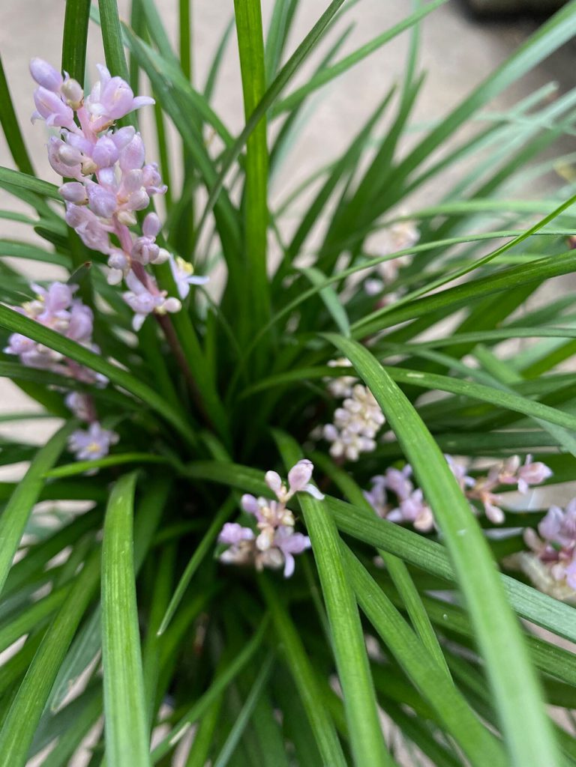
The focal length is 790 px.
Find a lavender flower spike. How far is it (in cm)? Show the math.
Position in the image: (270, 524)
Endpoints: (247, 563), (309, 461)
Size in pixels = sqrt((309 - 247)^2 + (563 - 461)^2) = 119 px
Real size ≈ 2.6 cm
Depth = focal length * real size / size in pixels = 790 * 2.6 / 119 = 17.3 cm
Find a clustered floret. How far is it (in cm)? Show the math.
Position in the image: (108, 183)
Endpoints: (37, 58), (161, 314)
Size in pixels = sqrt((161 - 37)^2 + (314 - 58)^2) = 284 px
Real size ≈ 5.2 cm
Depth = focal length * real size / size in pixels = 790 * 5.2 / 284 = 14.5 cm
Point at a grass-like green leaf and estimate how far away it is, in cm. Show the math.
Position in the image: (211, 694)
Endpoints: (154, 763), (267, 617)
Size in pixels = sqrt((267 - 154)^2 + (763 - 617)^2) = 185 px
Real size ≈ 4.5 cm
Depth = focal length * real size / size in pixels = 790 * 4.5 / 185 = 19.2 cm
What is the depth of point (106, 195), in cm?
14.2
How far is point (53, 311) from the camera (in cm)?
17.8
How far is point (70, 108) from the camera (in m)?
0.139
